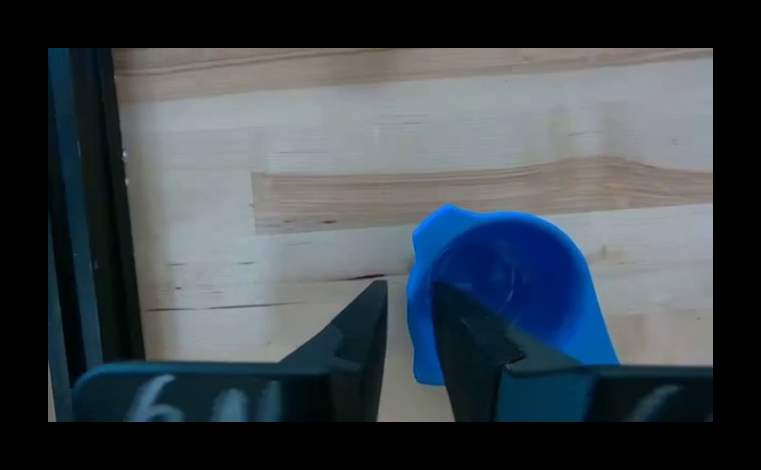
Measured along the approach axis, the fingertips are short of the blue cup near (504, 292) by 15 mm.
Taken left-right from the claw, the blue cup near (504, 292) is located 35 mm right.
